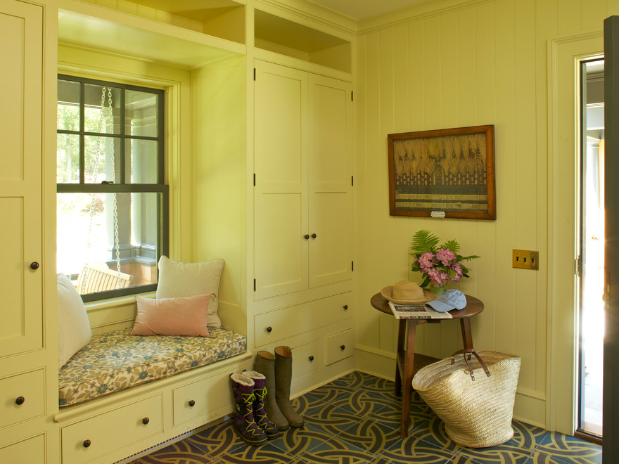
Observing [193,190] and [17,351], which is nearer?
[17,351]

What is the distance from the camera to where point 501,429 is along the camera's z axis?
2.75 metres

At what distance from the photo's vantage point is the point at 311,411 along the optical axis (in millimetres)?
3182

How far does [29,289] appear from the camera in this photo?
2.21 metres

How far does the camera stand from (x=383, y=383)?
362 centimetres

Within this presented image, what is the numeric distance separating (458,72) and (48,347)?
2.75 meters

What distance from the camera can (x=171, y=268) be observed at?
323 centimetres

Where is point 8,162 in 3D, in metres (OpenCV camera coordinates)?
(-1.26, -0.29, 2.15)

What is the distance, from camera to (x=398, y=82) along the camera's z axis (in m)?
3.53

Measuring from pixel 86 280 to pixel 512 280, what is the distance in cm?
254

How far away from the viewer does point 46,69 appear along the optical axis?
222 cm

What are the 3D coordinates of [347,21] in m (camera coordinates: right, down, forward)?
(0.27, -1.50, 3.64)

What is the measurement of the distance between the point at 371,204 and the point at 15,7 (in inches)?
95.7

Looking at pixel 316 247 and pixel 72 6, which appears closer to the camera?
pixel 72 6

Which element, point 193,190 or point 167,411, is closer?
point 167,411

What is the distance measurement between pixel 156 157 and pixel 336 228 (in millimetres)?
1319

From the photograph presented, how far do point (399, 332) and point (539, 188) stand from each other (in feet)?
4.03

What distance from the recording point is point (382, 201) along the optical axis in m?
3.67

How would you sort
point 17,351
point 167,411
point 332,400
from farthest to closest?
point 332,400
point 167,411
point 17,351

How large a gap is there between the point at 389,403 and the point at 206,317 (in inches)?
50.6

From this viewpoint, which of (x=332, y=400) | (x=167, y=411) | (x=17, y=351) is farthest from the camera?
(x=332, y=400)

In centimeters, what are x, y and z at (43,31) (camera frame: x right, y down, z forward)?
(-114, -86, 221)

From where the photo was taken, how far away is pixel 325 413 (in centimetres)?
315
